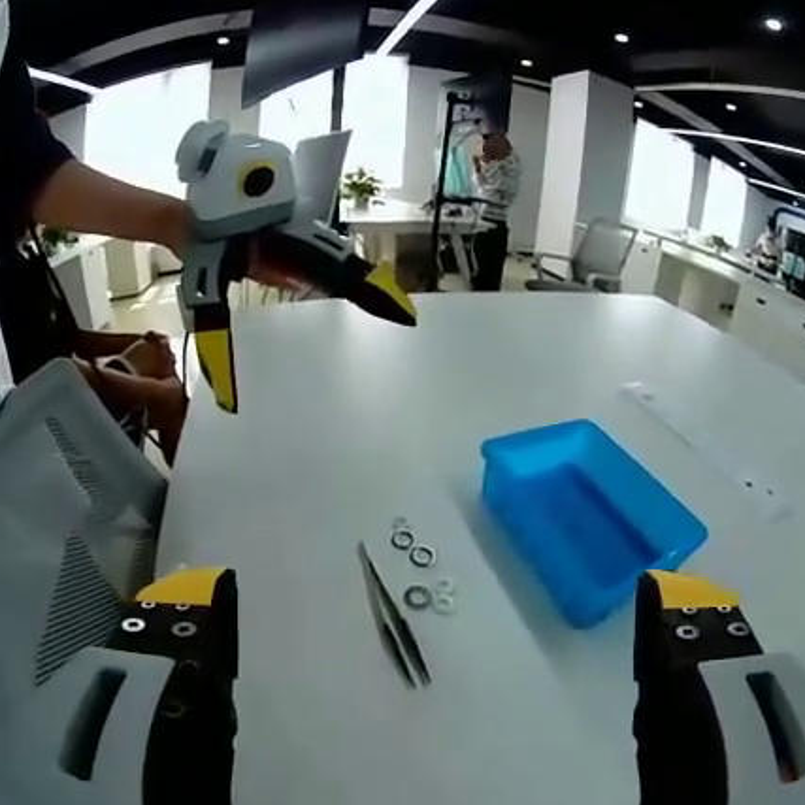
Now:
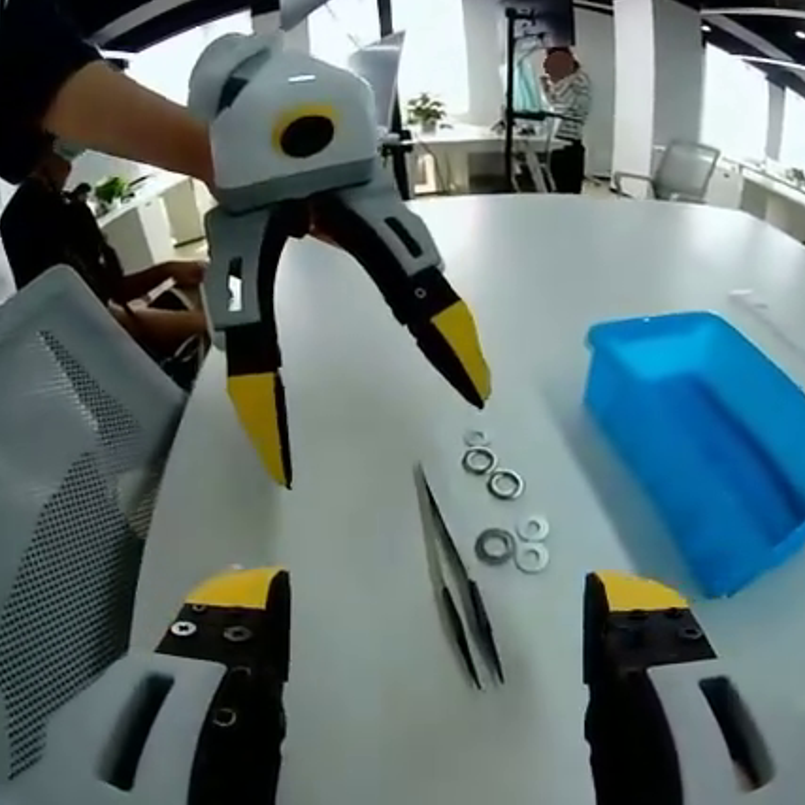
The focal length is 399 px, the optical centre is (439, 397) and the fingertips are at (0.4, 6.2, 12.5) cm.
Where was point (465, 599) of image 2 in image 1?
[400, 631]
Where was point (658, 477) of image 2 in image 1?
[537, 547]
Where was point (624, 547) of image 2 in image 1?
[510, 597]
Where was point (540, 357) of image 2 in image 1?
[449, 458]
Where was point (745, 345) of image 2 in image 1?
[610, 445]
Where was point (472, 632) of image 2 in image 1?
[406, 651]
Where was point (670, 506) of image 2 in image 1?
[545, 566]
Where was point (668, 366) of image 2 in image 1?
[549, 463]
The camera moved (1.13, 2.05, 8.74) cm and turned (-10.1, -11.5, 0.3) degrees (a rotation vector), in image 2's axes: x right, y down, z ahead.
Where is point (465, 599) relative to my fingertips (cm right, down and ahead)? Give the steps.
Same point in image 1: (400, 631)
Lens distortion: too large to triangulate
Depth by eye ≈ 15.8 cm
Right of the camera ≈ 1.1 cm
Down from the camera ≈ 8.8 cm
Offset = (right, down, depth) - fingertips = (1.1, 8.8, 15.8) - (0.4, 6.2, 12.5) = (0.7, 2.6, 3.3) cm
Between the fingers? no
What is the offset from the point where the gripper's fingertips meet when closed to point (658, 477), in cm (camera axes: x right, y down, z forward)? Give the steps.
Same point in image 1: (537, 547)
Lens distortion: too large to triangulate
Depth by eye ≈ 18.0 cm
Right of the camera ≈ 11.2 cm
Down from the camera ≈ 4.1 cm
Offset = (right, down, depth) - fingertips = (11.2, 4.1, 18.0) - (0.4, 6.2, 12.5) = (10.8, -2.1, 5.5) cm
Between the fingers? no
